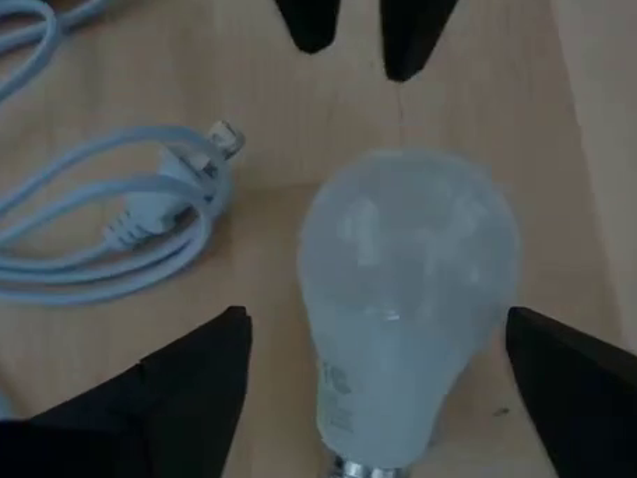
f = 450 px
Operator: Please find the distance between the lightbulb at (408, 255) and the gripper's fingertips.
Robot: about 1.9 cm
